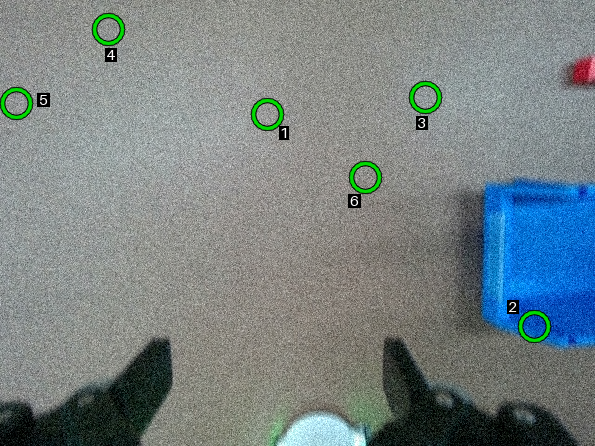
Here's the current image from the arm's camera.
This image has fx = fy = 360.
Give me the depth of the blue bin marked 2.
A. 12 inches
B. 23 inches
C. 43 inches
B
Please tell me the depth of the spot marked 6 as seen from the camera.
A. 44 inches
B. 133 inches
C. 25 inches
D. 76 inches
C
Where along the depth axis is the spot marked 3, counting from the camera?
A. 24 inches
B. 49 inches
A
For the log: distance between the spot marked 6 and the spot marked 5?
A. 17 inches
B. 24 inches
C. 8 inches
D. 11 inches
B
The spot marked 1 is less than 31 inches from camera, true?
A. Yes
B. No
A
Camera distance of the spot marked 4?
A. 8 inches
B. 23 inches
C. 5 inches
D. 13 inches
B
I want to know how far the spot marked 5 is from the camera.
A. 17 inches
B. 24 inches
B
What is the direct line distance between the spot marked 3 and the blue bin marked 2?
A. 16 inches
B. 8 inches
A
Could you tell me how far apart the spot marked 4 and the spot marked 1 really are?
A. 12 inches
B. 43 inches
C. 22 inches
A
